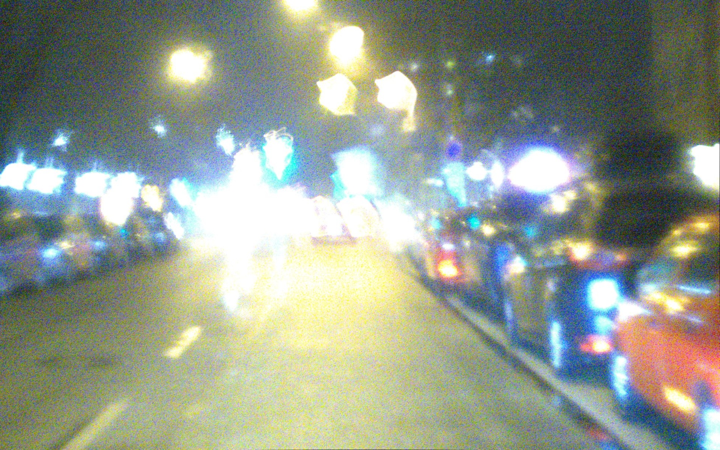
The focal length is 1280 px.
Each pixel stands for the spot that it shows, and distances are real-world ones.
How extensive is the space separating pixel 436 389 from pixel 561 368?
1208 mm

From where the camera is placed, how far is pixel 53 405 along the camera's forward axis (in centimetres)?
960

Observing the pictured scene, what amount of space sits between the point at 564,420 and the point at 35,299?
12.9 m

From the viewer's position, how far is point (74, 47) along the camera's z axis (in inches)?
1608

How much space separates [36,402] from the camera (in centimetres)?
996

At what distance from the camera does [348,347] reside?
13579 mm

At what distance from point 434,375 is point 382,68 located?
189 ft

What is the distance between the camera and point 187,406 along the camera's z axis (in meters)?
9.71

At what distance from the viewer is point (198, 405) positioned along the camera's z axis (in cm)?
1000

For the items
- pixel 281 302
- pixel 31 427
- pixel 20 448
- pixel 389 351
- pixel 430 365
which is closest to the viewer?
pixel 20 448

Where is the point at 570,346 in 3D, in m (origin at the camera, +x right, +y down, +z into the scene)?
(1.77, 1.04, 10.66)

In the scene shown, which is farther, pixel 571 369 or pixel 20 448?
pixel 571 369

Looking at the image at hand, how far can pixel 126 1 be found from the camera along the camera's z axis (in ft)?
125

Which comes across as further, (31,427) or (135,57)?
(135,57)

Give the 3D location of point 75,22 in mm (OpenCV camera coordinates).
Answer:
(-8853, -6179, 40304)

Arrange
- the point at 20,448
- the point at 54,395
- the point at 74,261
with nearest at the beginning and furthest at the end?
the point at 20,448
the point at 54,395
the point at 74,261

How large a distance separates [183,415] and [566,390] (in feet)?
10.3

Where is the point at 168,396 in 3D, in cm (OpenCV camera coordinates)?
(-147, 136, 1003)

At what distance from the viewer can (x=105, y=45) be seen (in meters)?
41.5

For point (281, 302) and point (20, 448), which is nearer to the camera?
point (20, 448)

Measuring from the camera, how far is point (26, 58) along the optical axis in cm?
3969

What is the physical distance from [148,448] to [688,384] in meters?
3.39

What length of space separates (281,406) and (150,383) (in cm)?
141
